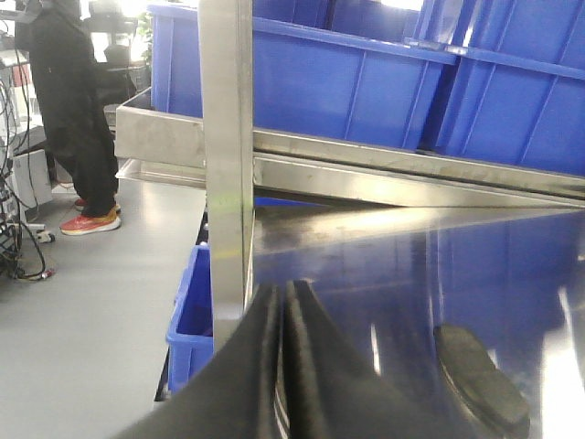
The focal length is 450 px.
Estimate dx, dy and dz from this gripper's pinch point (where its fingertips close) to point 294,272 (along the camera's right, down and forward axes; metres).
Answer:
(0.011, 0.046, 0.354)

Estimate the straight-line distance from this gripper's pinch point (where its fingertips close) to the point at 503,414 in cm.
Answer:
24.8

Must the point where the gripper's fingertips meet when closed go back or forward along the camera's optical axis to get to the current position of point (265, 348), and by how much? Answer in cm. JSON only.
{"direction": "back", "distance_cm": 3.5}

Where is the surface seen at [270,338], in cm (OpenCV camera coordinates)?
(-0.3, 2.8, 9.0)

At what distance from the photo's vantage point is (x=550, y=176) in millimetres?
699

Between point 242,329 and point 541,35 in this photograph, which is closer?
point 242,329

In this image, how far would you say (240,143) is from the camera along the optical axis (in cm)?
59.6

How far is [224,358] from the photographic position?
81 millimetres

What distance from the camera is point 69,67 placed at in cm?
197.5

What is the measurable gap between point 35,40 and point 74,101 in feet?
0.921

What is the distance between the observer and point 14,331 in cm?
153.8

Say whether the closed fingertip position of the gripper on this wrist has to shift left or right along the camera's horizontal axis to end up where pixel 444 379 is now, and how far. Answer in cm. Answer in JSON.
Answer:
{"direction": "right", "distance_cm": 11.8}

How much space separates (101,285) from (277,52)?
144.4 centimetres

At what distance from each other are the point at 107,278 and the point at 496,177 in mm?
1595

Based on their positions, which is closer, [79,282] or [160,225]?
[79,282]

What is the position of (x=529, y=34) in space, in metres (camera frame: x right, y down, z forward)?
(0.356, -0.241, 0.665)

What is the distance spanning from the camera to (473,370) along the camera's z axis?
33.2cm

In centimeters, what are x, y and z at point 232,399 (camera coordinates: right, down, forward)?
(-0.8, 3.0, 6.8)

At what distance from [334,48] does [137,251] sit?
1.627 meters

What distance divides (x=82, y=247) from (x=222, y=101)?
1.759 metres

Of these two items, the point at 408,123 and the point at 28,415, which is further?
the point at 28,415

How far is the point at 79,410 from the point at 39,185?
56.38 inches

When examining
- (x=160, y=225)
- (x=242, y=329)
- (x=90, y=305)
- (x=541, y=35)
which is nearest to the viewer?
(x=242, y=329)

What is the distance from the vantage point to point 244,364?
0.079 m

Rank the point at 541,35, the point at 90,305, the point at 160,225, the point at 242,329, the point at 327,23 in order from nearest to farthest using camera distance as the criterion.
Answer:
1. the point at 242,329
2. the point at 541,35
3. the point at 327,23
4. the point at 90,305
5. the point at 160,225

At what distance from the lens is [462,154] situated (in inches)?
28.75

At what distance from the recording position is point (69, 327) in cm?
156.4
